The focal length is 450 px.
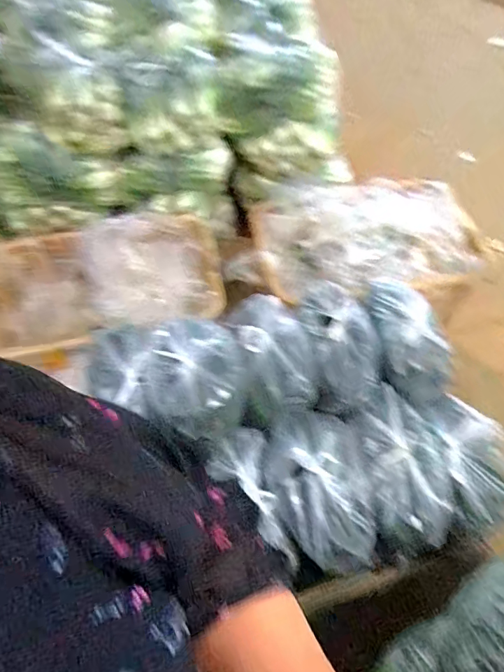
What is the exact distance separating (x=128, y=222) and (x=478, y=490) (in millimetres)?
1183

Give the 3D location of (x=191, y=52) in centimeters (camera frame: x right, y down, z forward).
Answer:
(-18.4, -87.4, 144.5)

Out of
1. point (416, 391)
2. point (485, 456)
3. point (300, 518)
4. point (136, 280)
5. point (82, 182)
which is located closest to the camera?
point (300, 518)

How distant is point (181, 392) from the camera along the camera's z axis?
0.96 metres

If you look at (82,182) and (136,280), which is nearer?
(136,280)

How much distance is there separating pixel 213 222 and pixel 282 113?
49.5 cm

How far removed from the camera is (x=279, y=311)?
109.1 centimetres

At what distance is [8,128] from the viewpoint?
1.48 metres

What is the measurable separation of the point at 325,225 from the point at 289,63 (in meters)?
0.57

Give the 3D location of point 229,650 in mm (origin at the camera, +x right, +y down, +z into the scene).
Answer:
(-13, 176, 242)

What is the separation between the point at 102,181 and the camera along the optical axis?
1.59 m

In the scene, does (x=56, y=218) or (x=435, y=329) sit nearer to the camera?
(x=435, y=329)

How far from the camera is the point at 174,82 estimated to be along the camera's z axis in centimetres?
143.1

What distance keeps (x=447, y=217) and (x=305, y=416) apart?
0.96m

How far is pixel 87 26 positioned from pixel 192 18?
335 millimetres

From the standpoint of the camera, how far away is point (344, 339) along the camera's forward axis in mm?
1093

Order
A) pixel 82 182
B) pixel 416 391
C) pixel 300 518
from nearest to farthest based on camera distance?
pixel 300 518
pixel 416 391
pixel 82 182

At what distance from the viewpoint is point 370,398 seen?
102.9 centimetres

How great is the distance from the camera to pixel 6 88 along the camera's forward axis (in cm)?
141.2

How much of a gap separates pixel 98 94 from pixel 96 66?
0.08 metres

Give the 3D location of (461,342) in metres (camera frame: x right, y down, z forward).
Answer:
(0.775, 0.024, 1.632)

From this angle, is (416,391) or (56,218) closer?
(416,391)

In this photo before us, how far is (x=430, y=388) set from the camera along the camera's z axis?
3.539 feet
